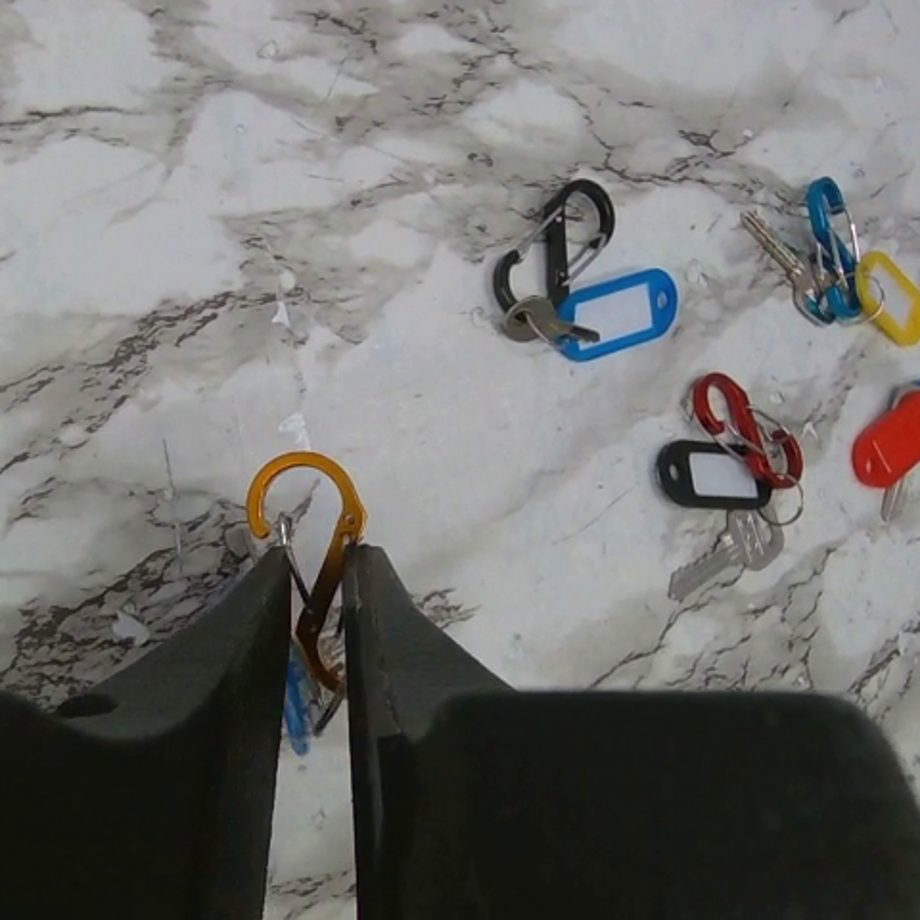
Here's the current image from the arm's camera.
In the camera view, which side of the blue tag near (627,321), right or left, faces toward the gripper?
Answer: left
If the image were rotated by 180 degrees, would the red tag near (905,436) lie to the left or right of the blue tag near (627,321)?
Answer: left
